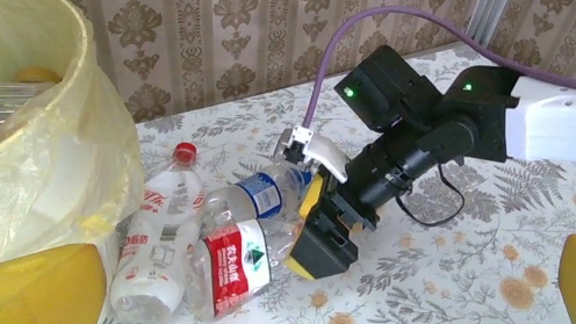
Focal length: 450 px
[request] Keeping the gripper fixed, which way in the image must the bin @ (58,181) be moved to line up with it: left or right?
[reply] right
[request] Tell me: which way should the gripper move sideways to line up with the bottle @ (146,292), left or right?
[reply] left
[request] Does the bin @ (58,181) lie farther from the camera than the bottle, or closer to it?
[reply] closer
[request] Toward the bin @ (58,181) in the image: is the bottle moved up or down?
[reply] up
